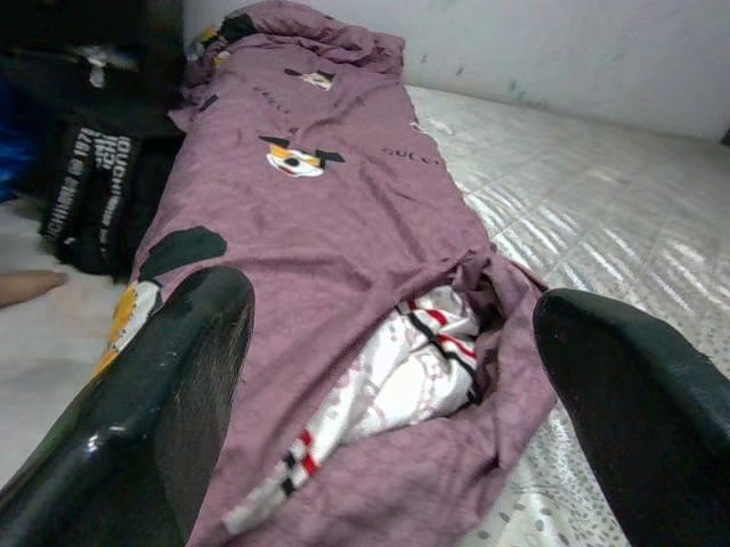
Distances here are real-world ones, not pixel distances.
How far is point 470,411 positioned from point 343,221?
1.041 feet

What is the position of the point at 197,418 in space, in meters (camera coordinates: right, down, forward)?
(-0.026, 0.023, 0.071)

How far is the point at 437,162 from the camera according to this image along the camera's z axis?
32.56 inches

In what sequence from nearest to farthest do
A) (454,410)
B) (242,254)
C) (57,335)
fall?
(454,410) → (242,254) → (57,335)

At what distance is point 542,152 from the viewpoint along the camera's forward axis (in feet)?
3.616

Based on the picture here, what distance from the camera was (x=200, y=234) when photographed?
497 millimetres

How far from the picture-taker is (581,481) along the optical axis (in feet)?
1.151

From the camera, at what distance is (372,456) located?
286 mm

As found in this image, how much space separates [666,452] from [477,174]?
855mm

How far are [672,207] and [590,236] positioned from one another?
353 mm

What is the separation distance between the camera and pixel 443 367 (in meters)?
0.360

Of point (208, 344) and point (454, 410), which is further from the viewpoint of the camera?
point (454, 410)

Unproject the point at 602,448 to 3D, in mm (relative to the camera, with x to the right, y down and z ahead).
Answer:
(40, 30, 79)

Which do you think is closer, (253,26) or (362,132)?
(362,132)

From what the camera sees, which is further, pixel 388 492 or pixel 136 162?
pixel 136 162

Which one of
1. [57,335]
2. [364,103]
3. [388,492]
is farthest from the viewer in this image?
[364,103]

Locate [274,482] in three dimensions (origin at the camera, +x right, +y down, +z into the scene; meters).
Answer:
(-0.051, 0.113, 0.247)

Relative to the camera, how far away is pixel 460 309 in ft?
1.298

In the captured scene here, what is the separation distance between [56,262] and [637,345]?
3.854 ft

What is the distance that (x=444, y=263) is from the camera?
1.319 ft

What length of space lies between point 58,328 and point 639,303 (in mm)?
978

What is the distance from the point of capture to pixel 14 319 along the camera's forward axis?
86.3 centimetres

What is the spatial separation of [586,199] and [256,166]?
621 mm
